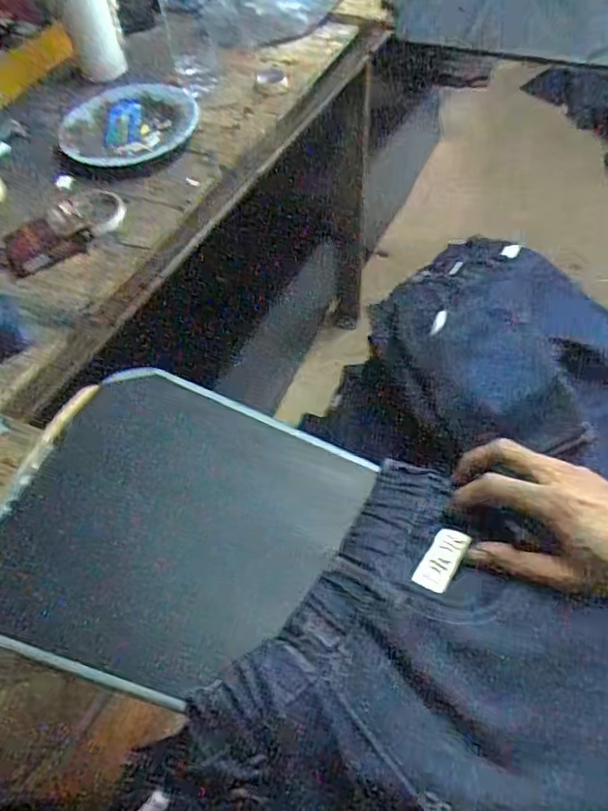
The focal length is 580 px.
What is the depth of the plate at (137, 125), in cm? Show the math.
Edge pixels: (57, 139), (200, 111)
True size ≈ 20.9 cm
Size in pixels = √((200 − 57)² + (139 − 111)²) = 146 px
Depth = focal length × true size ÷ size in pixels = 580 × 20.9 ÷ 146 = 83.0 cm
